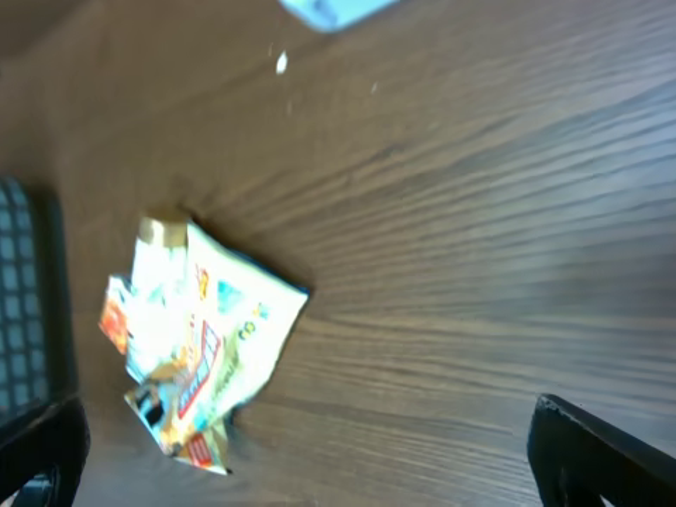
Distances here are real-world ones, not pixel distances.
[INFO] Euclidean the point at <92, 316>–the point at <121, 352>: 7.6 cm.
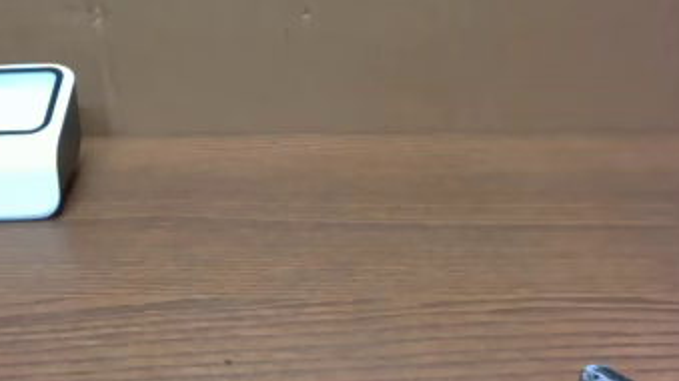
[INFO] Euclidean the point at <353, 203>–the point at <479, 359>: 18.3 cm.
